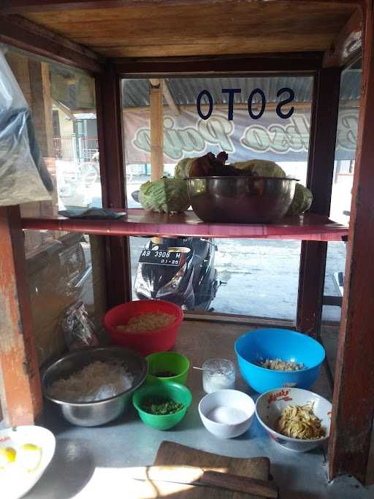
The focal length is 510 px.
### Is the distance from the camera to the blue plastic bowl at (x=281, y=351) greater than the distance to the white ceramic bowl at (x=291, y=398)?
Yes.

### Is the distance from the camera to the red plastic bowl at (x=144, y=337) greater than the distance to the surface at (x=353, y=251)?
Yes.

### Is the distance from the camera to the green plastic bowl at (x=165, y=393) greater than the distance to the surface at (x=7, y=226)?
Yes.

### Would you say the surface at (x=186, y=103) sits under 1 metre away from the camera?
No.

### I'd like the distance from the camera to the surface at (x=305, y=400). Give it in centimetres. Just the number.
111.2

